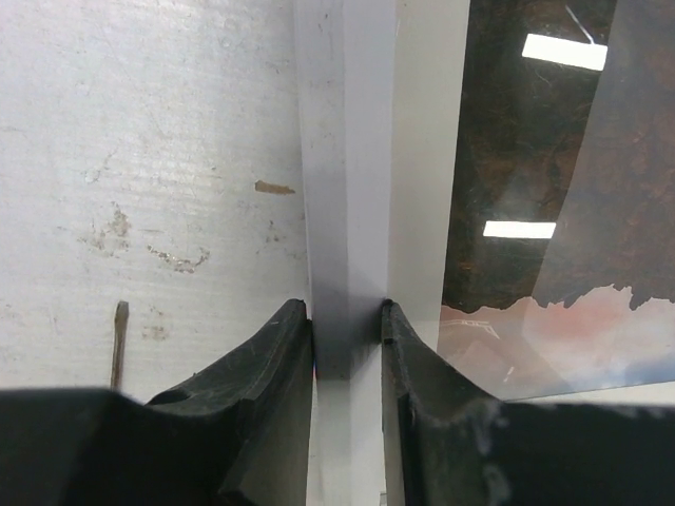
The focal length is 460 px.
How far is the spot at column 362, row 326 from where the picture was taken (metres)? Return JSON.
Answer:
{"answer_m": 0.153}
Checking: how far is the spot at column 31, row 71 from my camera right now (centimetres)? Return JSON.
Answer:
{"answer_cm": 12.7}
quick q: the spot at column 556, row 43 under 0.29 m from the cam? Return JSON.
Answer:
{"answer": true}
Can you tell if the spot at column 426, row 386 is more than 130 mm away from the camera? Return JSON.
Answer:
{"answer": false}
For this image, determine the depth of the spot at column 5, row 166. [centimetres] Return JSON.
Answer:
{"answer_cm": 13.9}
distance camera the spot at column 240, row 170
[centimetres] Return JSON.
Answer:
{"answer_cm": 14.3}
